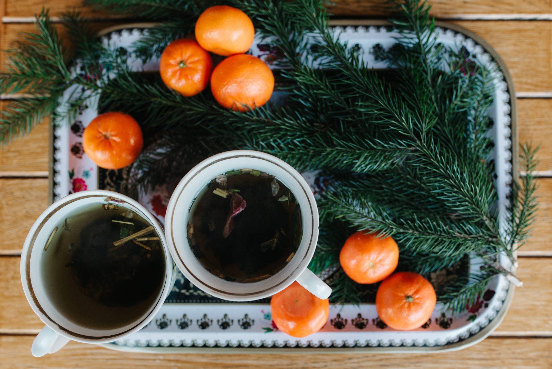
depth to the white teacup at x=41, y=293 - 29.7 cm
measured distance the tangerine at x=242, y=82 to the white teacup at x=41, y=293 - 21.6 cm
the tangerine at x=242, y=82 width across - 5.2 cm
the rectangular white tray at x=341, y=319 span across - 41.7 cm
